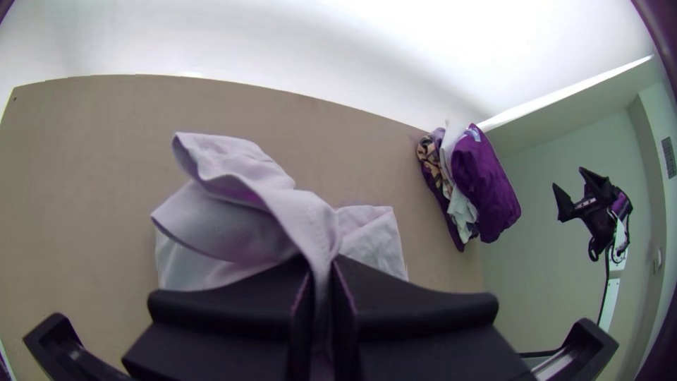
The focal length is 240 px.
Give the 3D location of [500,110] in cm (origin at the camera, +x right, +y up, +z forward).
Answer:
(74.0, 35.1, 76.1)

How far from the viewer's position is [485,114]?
0.802 metres

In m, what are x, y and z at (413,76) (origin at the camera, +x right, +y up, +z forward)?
(0.231, 0.298, 0.527)

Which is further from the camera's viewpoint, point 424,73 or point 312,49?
point 424,73

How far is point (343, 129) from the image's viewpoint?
455 millimetres

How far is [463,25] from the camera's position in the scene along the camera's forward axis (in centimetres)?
34.0

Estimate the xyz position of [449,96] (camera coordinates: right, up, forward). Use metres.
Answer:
(0.398, 0.308, 0.637)

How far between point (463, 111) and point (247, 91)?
766 millimetres

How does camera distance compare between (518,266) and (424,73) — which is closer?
(424,73)

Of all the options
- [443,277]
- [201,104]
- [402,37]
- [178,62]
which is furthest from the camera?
[443,277]

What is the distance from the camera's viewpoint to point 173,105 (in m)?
0.285

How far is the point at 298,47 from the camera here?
39.6cm

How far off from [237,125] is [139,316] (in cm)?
29.5

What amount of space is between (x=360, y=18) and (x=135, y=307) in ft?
1.781

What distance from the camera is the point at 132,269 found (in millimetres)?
210

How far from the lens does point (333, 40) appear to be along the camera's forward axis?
0.390 metres

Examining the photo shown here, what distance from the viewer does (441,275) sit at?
52.6 cm

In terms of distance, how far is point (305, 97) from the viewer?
1.385 ft

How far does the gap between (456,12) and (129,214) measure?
61.8 centimetres

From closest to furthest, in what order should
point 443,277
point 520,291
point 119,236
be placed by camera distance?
point 119,236, point 443,277, point 520,291

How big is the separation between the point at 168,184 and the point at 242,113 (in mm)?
156

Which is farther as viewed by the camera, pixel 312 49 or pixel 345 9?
pixel 312 49

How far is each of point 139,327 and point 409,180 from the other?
0.568 m
